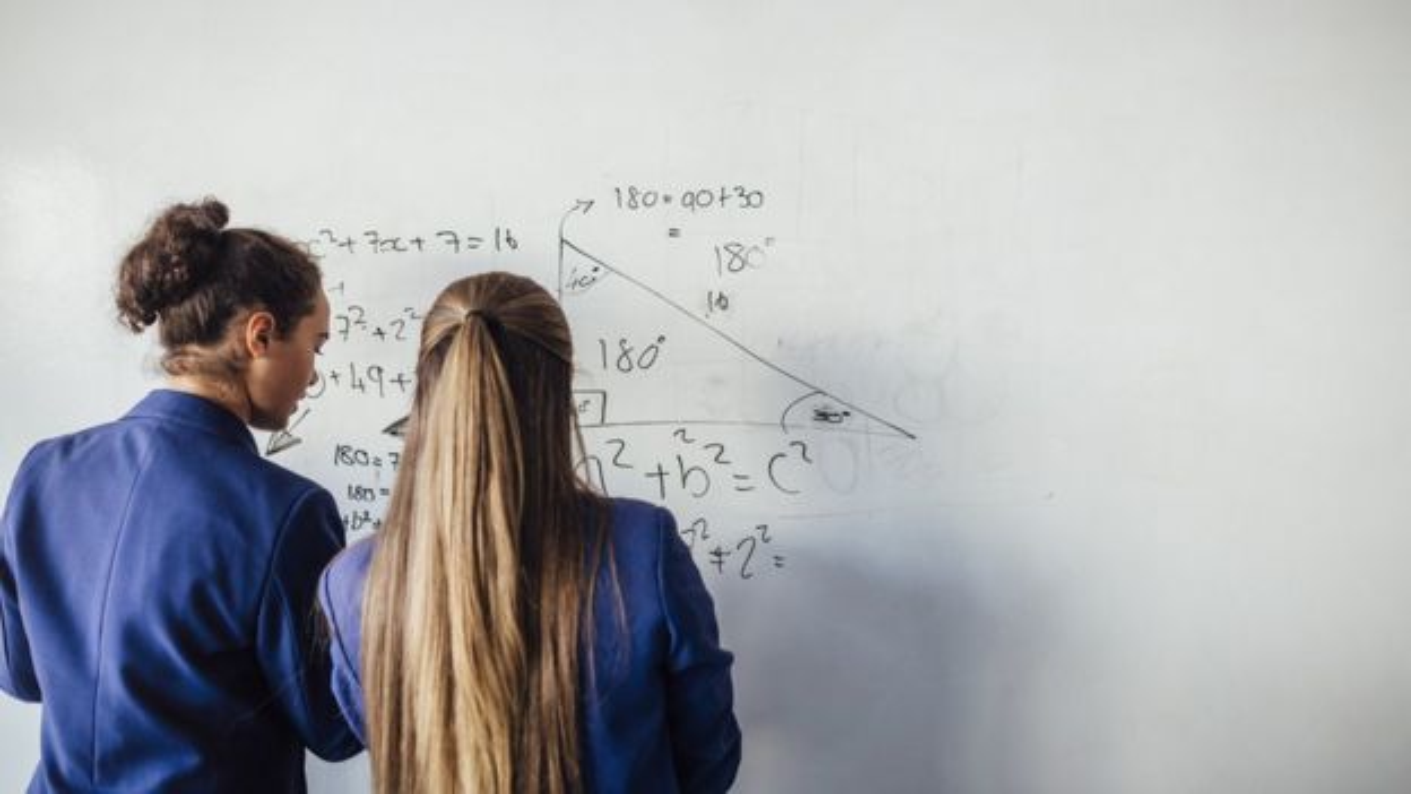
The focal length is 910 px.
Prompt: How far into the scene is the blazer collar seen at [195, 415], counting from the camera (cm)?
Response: Maybe 105.1 cm.

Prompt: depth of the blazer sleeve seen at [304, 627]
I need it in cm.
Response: Looks like 104.6 cm.

